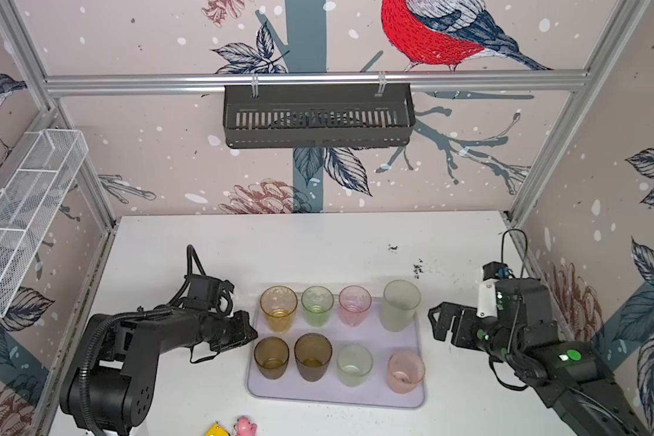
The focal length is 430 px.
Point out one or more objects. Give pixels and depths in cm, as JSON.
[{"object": "pale green frosted glass", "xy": [398, 298], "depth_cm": 93.1}, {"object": "pink toy figure", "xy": [247, 433], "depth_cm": 83.0}]
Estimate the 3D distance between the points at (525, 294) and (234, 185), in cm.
81.7
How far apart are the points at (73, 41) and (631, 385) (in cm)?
132.2
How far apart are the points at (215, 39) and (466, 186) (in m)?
0.765
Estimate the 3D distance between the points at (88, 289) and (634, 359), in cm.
125.3
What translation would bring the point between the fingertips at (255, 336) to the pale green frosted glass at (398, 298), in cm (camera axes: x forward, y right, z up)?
-5.2, 31.5, 9.3
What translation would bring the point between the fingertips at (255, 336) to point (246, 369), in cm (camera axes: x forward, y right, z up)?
-5.8, -1.4, -6.0
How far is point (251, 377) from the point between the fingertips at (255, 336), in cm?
10.0
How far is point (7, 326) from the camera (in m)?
0.853
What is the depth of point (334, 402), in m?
0.893
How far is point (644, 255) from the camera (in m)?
0.800
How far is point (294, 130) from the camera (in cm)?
106.3
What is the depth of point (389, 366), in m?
0.866
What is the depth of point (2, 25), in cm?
82.8
